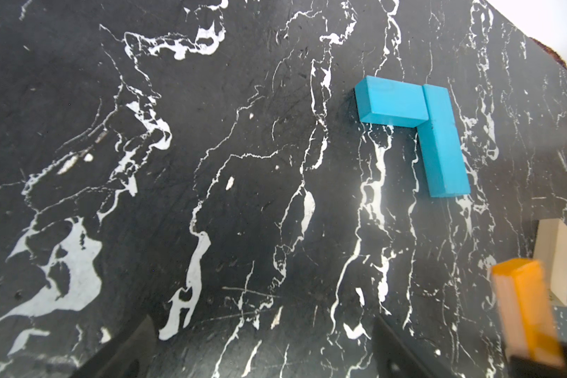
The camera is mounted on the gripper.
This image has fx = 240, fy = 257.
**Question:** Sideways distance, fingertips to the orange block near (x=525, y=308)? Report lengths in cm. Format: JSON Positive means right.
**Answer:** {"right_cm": 15.6}

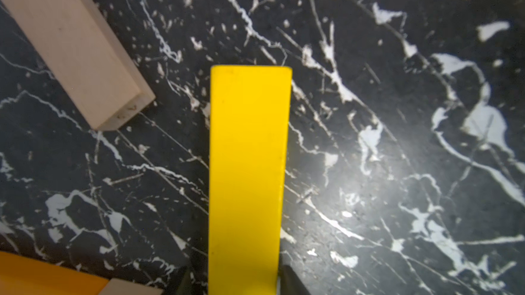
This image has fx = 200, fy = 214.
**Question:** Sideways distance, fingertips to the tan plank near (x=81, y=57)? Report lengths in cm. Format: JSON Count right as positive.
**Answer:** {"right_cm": -5.7}

